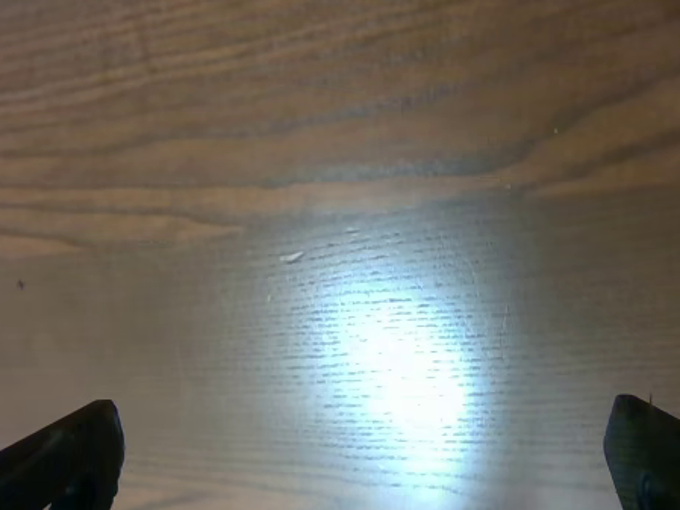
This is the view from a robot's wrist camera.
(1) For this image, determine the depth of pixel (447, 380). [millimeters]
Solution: Around 256mm.
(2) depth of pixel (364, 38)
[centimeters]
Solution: About 21cm from the camera.
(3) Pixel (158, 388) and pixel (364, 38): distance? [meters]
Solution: approx 0.24m
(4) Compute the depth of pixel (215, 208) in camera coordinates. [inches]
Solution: I'd say 10in.
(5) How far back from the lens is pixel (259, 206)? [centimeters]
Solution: Around 25cm.
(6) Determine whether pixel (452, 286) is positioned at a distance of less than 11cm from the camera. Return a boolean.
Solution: false
